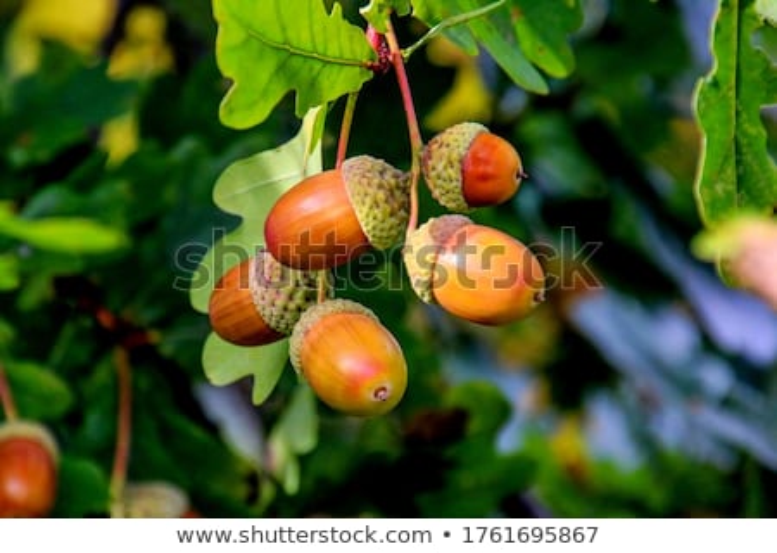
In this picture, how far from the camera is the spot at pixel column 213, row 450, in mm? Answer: 648 mm.
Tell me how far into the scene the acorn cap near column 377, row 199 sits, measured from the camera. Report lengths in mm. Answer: Estimated at 430 mm.
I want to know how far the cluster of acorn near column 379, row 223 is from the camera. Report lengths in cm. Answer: Its depth is about 43.2 cm.
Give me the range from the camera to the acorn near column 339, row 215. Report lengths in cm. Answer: About 42.8 cm.
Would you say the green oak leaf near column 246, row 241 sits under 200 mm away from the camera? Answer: no
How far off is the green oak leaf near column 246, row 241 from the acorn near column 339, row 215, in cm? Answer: About 4.8 cm.
